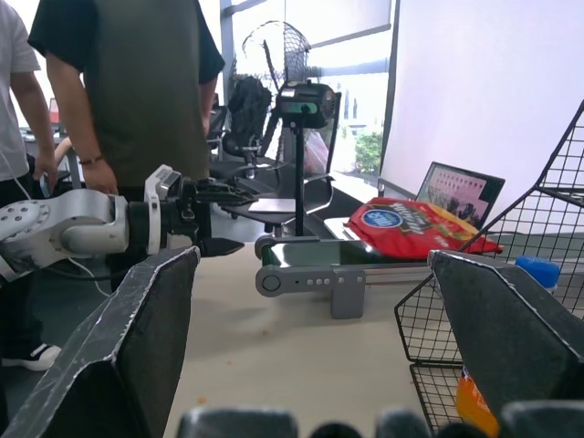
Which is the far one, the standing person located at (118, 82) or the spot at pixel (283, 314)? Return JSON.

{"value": "standing person located at (118, 82)"}

